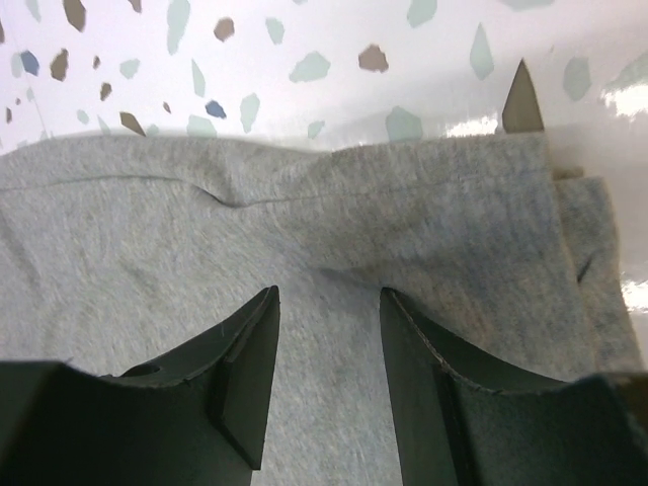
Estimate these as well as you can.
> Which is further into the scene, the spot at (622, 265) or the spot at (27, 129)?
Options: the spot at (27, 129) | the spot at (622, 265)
the spot at (27, 129)
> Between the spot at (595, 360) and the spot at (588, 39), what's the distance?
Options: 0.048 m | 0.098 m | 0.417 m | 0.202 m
0.098 m
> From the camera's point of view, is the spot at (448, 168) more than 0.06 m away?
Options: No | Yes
Yes
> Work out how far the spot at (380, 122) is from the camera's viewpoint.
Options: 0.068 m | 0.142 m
0.142 m
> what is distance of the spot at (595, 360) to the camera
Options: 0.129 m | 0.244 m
0.129 m
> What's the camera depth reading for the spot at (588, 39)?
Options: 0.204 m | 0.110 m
0.110 m
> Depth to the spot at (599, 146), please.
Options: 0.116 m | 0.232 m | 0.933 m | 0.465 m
0.116 m
